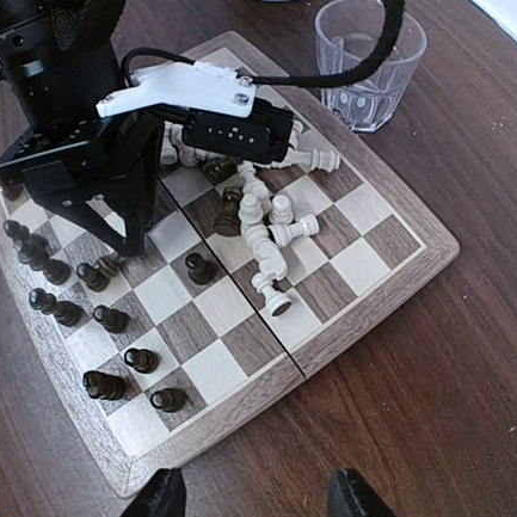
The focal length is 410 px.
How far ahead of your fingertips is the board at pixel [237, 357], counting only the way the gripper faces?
Approx. 0.142 metres.
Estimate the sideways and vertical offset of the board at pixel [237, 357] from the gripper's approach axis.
Left by 0.010 metres, down by 0.059 metres.
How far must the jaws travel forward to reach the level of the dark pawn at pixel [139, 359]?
Approx. 0.126 metres.
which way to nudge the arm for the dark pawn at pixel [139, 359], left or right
Left.
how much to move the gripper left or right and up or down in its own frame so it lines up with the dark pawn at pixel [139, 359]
Left by 0.067 metres, down by 0.050 metres.
